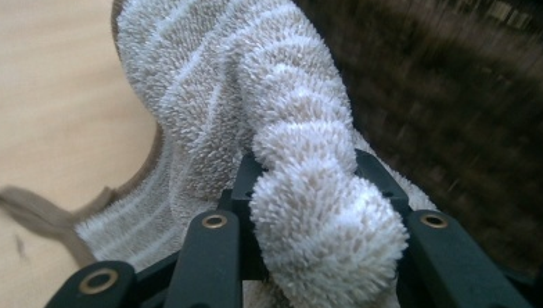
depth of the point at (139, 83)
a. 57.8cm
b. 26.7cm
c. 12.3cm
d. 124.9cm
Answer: c
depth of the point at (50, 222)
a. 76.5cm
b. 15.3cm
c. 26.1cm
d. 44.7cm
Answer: b
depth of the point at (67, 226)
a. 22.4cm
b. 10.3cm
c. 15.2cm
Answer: c
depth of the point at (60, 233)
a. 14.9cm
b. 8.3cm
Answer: a
